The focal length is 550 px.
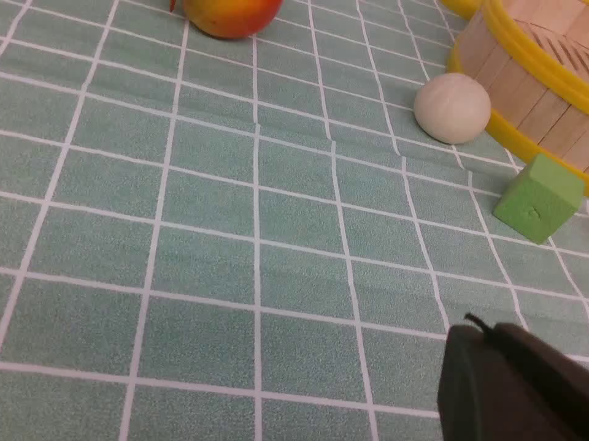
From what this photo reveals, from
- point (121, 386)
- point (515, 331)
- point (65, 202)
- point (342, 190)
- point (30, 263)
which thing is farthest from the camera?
point (342, 190)

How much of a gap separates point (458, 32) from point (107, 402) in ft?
1.573

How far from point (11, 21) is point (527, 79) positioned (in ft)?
1.099

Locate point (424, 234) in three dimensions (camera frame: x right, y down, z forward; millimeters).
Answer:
(73, 8, 317)

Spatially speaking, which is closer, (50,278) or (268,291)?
(50,278)

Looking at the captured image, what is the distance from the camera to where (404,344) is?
25.8 cm

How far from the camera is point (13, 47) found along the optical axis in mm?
304

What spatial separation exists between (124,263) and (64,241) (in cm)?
2.6

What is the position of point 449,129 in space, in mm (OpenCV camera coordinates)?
(106, -62, 387)

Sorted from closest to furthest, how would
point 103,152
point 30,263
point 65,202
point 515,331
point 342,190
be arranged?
point 515,331, point 30,263, point 65,202, point 103,152, point 342,190

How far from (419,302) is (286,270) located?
71mm

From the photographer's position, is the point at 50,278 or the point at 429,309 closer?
the point at 50,278

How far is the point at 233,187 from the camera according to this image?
0.948 ft

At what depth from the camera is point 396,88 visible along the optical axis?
1.391 feet

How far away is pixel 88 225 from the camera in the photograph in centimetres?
24.1

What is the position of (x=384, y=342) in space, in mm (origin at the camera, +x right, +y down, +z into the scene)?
(41, 56, 254)

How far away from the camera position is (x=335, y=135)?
355mm

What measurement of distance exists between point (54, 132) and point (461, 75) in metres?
0.267

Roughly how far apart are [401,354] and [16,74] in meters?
0.243

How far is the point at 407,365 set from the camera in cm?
25.0

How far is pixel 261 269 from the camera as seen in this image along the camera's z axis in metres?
0.258

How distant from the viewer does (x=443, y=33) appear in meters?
0.527
